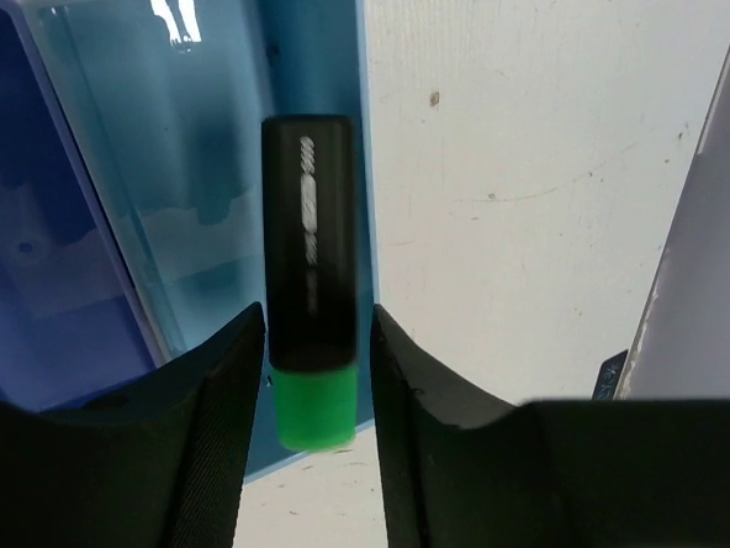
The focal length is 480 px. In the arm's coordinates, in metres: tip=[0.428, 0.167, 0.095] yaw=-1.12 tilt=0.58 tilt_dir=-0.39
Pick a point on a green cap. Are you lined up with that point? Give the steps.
Green cap: at (315, 402)
Going straight down, the gripper lands at: (315, 312)
Offset right in the picture ≈ -0.009 m
Offset up in the picture ≈ -0.014 m
Picture right, in the arm's axes = (cos(yaw), sin(yaw)) = (cos(-1.12), sin(-1.12)) = (0.436, -0.900)
Picture up, in the arm's axes = (-sin(yaw), cos(yaw)) = (0.900, 0.436)
Move = offset right × picture right + offset up × picture up = -0.009 × (0.436, -0.900) + (-0.014) × (0.900, 0.436) = (-0.017, 0.002) m
Target = tip + move = (0.428, 0.167) + (-0.017, 0.002) = (0.411, 0.169) m
Distance to move = √((-0.017)² + 0.002²) = 0.017 m
Lined up (within 0.02 m)? 0.017 < 0.02, so yes
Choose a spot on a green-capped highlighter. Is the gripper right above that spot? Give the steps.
Green-capped highlighter: at (306, 149)
Going straight down, the gripper lands at: (315, 312)
Offset right in the picture ≈ -0.002 m
Offset up in the picture ≈ 0.052 m
Picture right, in the arm's axes = (cos(yaw), sin(yaw)) = (cos(-1.12), sin(-1.12)) = (0.436, -0.900)
Picture up, in the arm's axes = (-sin(yaw), cos(yaw)) = (0.900, 0.436)
Move = offset right × picture right + offset up × picture up = -0.002 × (0.436, -0.900) + 0.052 × (0.900, 0.436) = (0.046, 0.024) m
Target = tip + move = (0.428, 0.167) + (0.046, 0.024) = (0.474, 0.191) m
Distance to move = √(0.046² + 0.024²) = 0.052 m
Lined up (within 0.02 m)? 0.052 ≥ 0.02, so no
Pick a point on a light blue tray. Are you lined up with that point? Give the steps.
Light blue tray: at (169, 72)
Going straight down, the gripper lands at: (315, 312)
Offset right in the picture ≈ -0.022 m
Offset up in the picture ≈ 0.062 m
Picture right, in the arm's axes = (cos(yaw), sin(yaw)) = (cos(-1.12), sin(-1.12)) = (0.436, -0.900)
Picture up, in the arm's axes = (-sin(yaw), cos(yaw)) = (0.900, 0.436)
Move = offset right × picture right + offset up × picture up = -0.022 × (0.436, -0.900) + 0.062 × (0.900, 0.436) = (0.046, 0.047) m
Target = tip + move = (0.428, 0.167) + (0.046, 0.047) = (0.474, 0.214) m
Distance to move = √(0.046² + 0.047²) = 0.066 m
Lined up (within 0.02 m)? 0.066 ≥ 0.02, so no
